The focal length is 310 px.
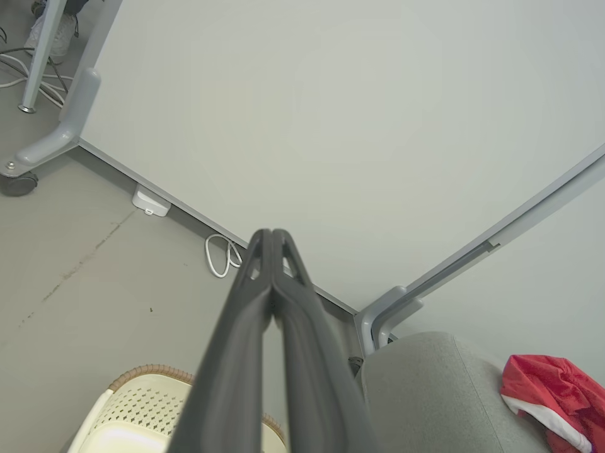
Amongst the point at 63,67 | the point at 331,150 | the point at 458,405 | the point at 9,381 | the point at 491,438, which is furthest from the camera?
the point at 63,67

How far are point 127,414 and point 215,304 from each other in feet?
1.042

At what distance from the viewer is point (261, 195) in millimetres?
772

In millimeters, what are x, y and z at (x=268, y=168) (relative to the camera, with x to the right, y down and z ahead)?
(-82, -140, 731)

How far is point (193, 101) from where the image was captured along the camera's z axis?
64.4 centimetres

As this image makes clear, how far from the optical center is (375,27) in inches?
22.64

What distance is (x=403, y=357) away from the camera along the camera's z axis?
688 mm

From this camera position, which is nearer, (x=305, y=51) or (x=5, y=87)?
(x=305, y=51)

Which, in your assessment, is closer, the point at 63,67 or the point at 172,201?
the point at 172,201

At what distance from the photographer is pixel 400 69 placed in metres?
0.616

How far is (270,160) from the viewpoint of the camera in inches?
28.41

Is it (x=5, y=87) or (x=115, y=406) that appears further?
(x=5, y=87)

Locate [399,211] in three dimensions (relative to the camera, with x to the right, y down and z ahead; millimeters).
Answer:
(243, -40, 797)

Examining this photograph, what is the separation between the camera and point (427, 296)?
963mm

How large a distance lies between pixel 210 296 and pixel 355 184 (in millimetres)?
447

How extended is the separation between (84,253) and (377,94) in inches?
27.01

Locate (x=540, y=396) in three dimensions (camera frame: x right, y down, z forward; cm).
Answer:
(38.9, 28.0, 52.2)

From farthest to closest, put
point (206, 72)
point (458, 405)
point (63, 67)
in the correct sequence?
point (63, 67)
point (206, 72)
point (458, 405)

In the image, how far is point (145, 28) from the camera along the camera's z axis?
56.7 centimetres

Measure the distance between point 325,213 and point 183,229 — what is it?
391 mm

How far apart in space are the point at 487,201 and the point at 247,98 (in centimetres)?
62.2

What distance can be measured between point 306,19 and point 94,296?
25.97 inches

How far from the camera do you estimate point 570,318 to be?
1.002m
